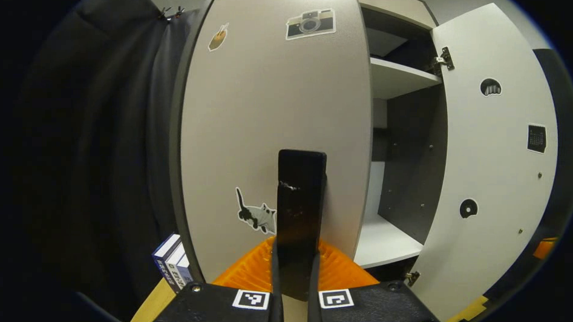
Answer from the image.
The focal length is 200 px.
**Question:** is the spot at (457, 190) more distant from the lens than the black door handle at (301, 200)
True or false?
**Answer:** True

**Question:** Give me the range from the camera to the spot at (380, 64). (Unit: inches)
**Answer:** 11.1 inches

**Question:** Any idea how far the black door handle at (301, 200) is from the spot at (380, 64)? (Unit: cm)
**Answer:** 33.1 centimetres

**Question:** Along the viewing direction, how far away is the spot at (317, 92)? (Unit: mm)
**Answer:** 137 millimetres

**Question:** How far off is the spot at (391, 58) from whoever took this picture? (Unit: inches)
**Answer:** 18.2 inches

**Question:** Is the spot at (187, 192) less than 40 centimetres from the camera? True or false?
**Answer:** True

